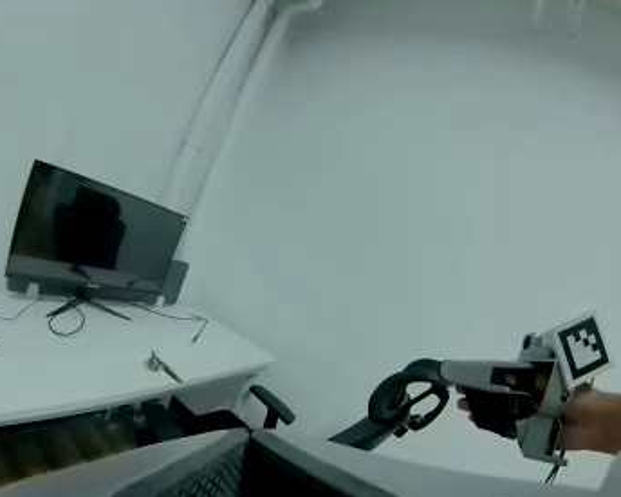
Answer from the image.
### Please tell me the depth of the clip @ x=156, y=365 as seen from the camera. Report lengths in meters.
0.64

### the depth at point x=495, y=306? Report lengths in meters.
1.09

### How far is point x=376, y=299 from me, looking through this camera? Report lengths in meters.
1.24

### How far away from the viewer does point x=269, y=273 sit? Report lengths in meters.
1.42

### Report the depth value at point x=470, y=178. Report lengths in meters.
1.23

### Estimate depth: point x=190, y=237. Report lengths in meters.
1.33

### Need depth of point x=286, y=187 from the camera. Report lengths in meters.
1.50

